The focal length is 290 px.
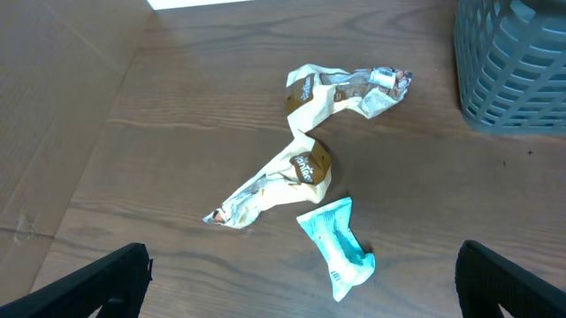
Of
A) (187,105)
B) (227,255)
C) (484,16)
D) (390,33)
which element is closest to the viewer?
(484,16)

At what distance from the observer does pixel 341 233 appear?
40.7cm

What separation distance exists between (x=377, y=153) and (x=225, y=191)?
266 millimetres

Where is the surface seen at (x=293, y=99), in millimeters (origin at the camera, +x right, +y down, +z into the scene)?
(14, -106, 510)

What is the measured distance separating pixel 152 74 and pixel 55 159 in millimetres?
267

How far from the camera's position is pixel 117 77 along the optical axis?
670 millimetres

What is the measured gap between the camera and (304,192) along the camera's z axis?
424 mm

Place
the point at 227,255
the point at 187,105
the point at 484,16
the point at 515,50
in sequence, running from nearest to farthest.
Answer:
the point at 515,50
the point at 484,16
the point at 227,255
the point at 187,105

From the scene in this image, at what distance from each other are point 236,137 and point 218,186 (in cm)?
9.9

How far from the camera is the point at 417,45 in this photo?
20.55 inches

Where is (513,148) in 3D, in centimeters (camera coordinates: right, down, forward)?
(33.5, -1.5, 41.7)

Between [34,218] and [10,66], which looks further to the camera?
[34,218]

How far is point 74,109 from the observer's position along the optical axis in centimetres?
58.1

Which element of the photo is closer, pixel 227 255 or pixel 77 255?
pixel 227 255

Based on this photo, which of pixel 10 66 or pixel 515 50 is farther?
pixel 10 66

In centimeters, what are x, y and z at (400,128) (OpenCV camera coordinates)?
(18.8, -5.0, 47.1)

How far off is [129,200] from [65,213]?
0.149 metres

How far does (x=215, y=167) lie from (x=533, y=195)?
490mm

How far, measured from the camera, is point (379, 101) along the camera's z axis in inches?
17.44

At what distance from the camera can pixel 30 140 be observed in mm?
511

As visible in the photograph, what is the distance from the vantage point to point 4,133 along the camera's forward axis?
0.476 metres

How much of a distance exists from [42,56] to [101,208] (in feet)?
0.987

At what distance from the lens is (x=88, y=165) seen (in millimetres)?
607
